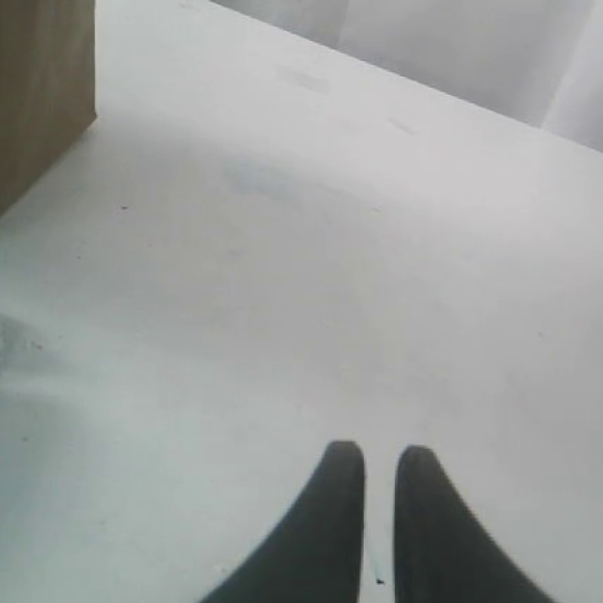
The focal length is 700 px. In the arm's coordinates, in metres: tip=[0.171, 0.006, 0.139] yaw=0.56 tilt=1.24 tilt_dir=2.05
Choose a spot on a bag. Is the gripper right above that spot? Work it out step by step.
Bag: pixel (10, 60)
Where the gripper would land: below the image
Offset right in the image ~ -0.157 m
Offset up in the image ~ 0.246 m
Image right, in the arm's axes = (cos(yaw), sin(yaw)) = (cos(0.56), sin(0.56)) = (0.847, 0.531)
Image up, in the arm's axes = (-sin(yaw), cos(yaw)) = (-0.531, 0.847)
Move = offset right * image right + offset up * image up = -0.157 * (0.847, 0.531) + 0.246 * (-0.531, 0.847) = (-0.264, 0.125) m
New position = tip + move = (0.171, 0.006) + (-0.264, 0.125) = (-0.093, 0.131) m
Length of the move = sqrt((-0.264)**2 + 0.125**2) = 0.292 m
Lined up (within 0.02 m)? 0.292 >= 0.02, so no
